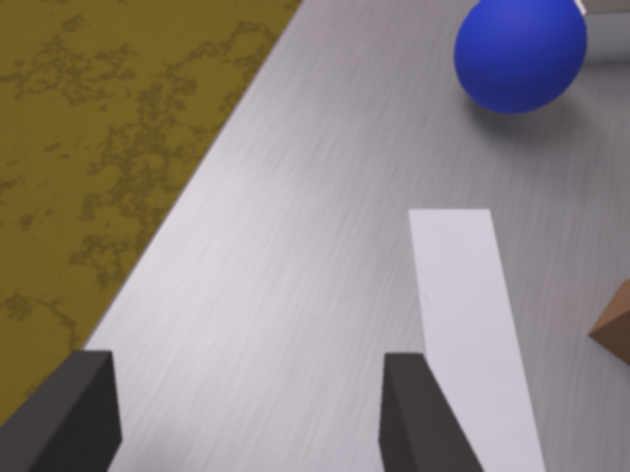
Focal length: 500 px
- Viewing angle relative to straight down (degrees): 29
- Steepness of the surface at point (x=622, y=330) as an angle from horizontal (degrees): 90
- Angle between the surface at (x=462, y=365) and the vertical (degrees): 90
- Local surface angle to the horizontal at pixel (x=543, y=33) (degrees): 36
